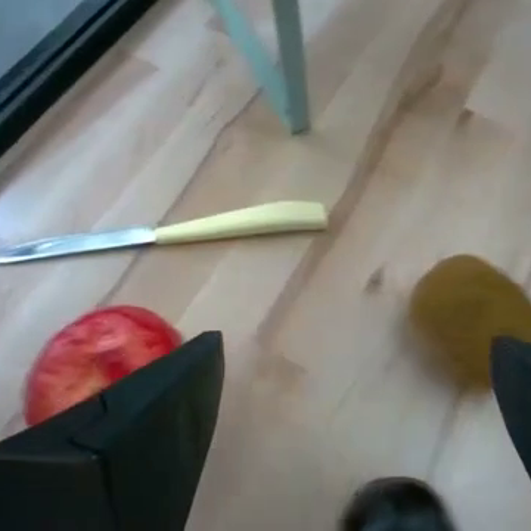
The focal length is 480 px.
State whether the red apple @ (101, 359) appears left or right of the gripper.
Left.
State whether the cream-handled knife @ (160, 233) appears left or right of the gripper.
Left.
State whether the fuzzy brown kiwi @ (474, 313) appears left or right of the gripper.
Right.
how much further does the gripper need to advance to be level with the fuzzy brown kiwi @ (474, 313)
~11.5 cm.
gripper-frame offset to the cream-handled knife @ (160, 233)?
Left: 10.9 cm, down: 2.6 cm and forward: 19.5 cm.
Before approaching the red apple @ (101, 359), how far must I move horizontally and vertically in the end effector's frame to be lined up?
Left: 10.4 cm and down: 5.2 cm.
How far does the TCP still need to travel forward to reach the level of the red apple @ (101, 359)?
~8.4 cm.
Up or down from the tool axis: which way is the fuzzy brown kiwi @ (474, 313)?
Down.
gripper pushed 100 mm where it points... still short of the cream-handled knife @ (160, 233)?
Yep.
